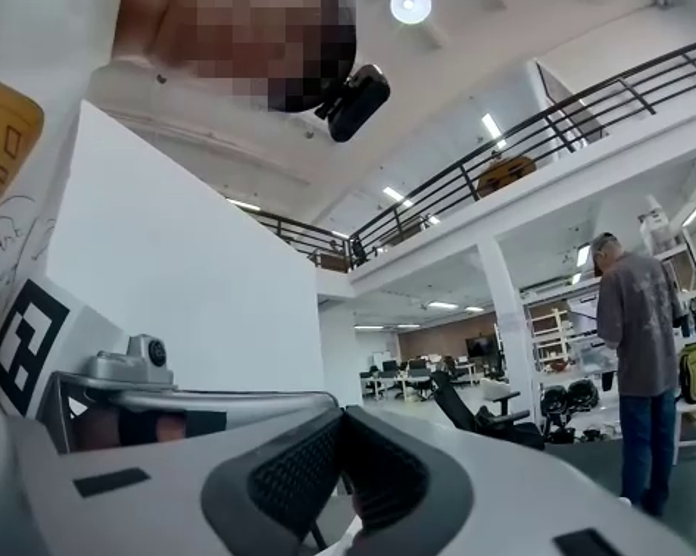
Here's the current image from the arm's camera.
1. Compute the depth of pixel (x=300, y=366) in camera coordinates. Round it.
It's about 5 feet away.
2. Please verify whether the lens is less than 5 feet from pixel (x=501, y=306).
Nope.
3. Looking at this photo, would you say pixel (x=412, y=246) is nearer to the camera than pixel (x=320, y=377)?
Nope.
